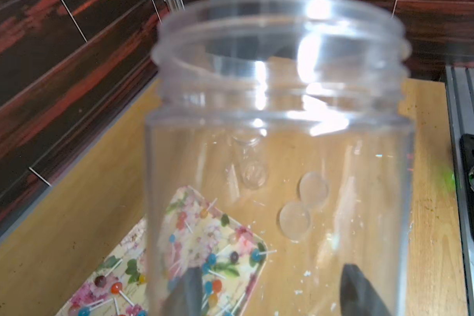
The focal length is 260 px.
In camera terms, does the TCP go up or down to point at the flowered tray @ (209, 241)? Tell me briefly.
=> Move up in the image.
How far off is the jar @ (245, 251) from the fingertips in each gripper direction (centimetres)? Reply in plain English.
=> 0.5 centimetres left, 3.9 centimetres up and 2.1 centimetres back, relative to the hand.
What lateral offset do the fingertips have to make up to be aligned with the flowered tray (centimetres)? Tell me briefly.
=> Something like 1.3 centimetres left.
